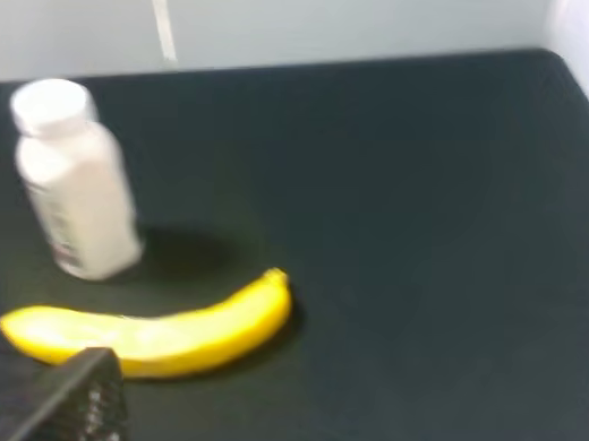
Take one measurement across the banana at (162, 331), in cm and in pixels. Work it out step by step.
True size ≈ 17.0 cm
Endpoints: (27, 353), (288, 312)
Size in the image = sqrt((288 - 27)^2 + (353 - 312)^2) = 264 px
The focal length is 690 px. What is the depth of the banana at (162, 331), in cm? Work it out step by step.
Distance from the camera = focal length * true size / size in the image = 690 * 17.0 / 264 = 44.4 cm
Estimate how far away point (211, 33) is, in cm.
72.3
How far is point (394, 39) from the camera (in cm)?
76.5
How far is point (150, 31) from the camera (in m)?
0.712
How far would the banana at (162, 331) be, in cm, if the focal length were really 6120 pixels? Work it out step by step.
Distance from the camera = focal length * true size / size in the image = 6120 * 17.0 / 264 = 394.1 cm
